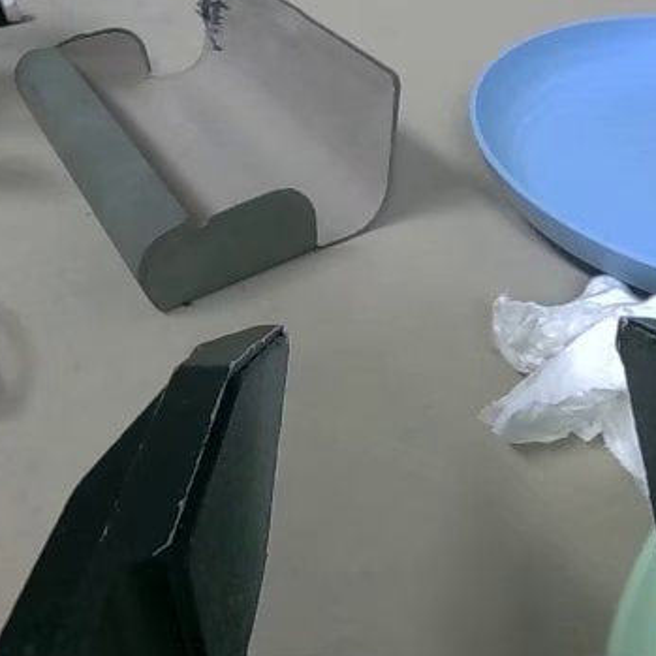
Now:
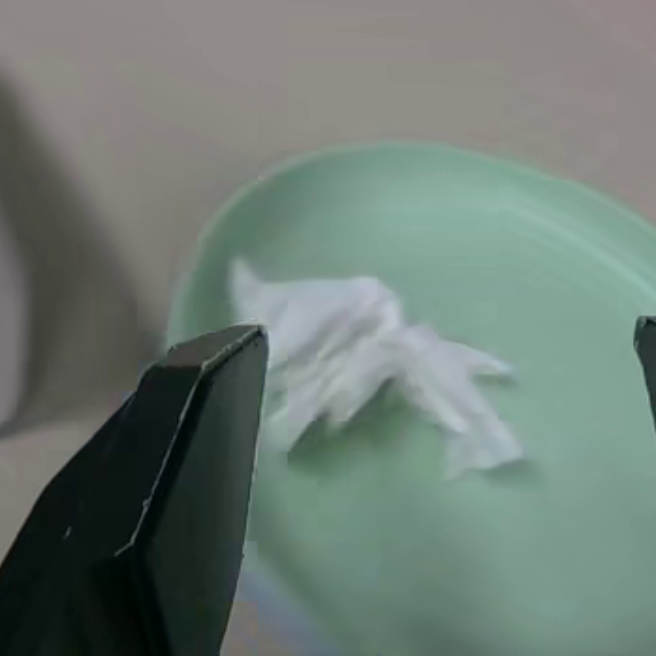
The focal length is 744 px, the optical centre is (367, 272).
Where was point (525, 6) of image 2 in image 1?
out of view
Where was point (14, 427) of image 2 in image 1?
[375, 223]
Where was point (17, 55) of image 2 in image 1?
hidden
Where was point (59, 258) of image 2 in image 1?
hidden
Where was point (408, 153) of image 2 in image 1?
[600, 18]
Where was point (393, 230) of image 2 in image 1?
[603, 79]
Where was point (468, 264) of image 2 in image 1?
out of view
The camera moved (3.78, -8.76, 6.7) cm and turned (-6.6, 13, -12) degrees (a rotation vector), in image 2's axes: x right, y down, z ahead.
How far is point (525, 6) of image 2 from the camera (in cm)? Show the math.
Match in image 1: out of view, so can't triangulate
Estimated depth ≈ 42.7 cm
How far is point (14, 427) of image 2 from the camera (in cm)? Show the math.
Match in image 1: (375, 223)
Lens distortion: small
Without the rotation = (375, 223) rotated by (6.6, -13, 12) degrees = (223, 119)
Shift in y = 119 − 427 = -308 px
Pixels from centre = 119 − 272 = -153 px
Depth = (focal length × move down − pixels from centre × move ahead) / shift = (744 × (-8.76) − (-153) × 6.7) / (-308) = (-6517.44 − (-1025.1)) / (-308) = -5492.34 / (-308) = 17.8 cm
